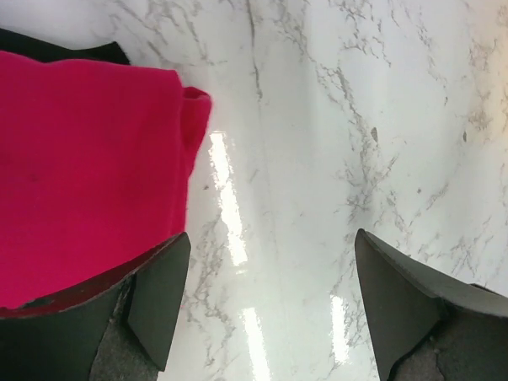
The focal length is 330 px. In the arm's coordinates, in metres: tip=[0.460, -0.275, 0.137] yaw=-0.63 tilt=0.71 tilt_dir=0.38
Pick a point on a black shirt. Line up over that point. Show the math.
Black shirt: at (58, 50)
Where the gripper would land: (206, 181)
Gap right in the picture ≈ -0.084 m
Gap up in the picture ≈ 0.090 m
Picture right, in the arm's axes = (cos(yaw), sin(yaw)) = (cos(-0.63), sin(-0.63)) = (0.808, -0.589)
Picture up, in the arm's axes = (-sin(yaw), cos(yaw)) = (0.589, 0.808)
Move = gap right × picture right + gap up × picture up = -0.084 × (0.808, -0.589) + 0.090 × (0.589, 0.808) = (-0.015, 0.122) m
Goal = tip + move = (0.460, -0.275) + (-0.015, 0.122) = (0.445, -0.153) m
Length of the move = √((-0.015)² + 0.122²) = 0.123 m
Lined up before the move (within 0.02 m)? 0.123 ≥ 0.02, so no
